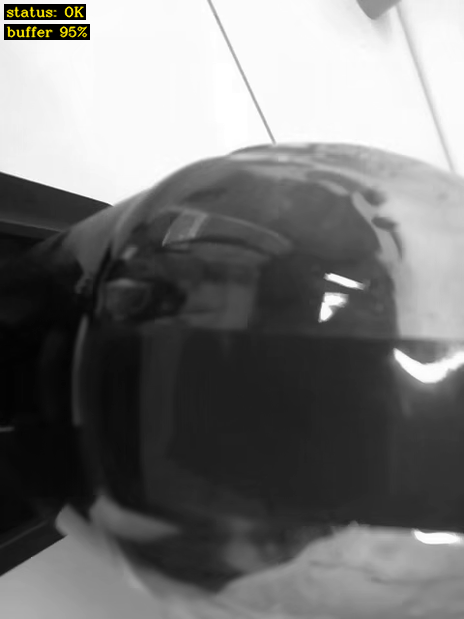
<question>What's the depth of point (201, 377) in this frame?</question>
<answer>approx. 4.1 inches</answer>
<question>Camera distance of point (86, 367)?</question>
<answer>approx. 3.0 inches</answer>
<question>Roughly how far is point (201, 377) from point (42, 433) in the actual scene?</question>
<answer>approx. 1.7 inches</answer>
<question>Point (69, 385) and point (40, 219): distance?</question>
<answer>approx. 1.2 inches</answer>
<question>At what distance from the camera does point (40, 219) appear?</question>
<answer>approx. 2.7 inches</answer>
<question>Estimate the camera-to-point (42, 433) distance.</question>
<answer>approx. 2.8 inches</answer>
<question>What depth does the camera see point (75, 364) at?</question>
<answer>approx. 2.7 inches</answer>
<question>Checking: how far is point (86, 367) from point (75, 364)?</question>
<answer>approx. 0.3 inches</answer>
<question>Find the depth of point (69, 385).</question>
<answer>approx. 2.7 inches</answer>
